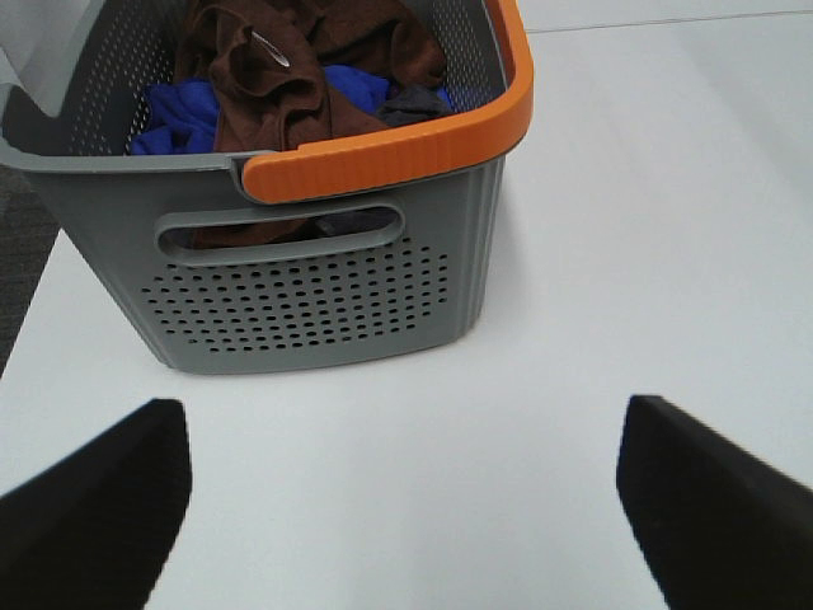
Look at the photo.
Need the left-right offset of the dark brown towel at (286, 76) wrt the fingertips. In millimeters, please.
left 78 mm
How far is the dark brown towel at (286, 76) from me, looking through this camera, in millimeters?
443 mm
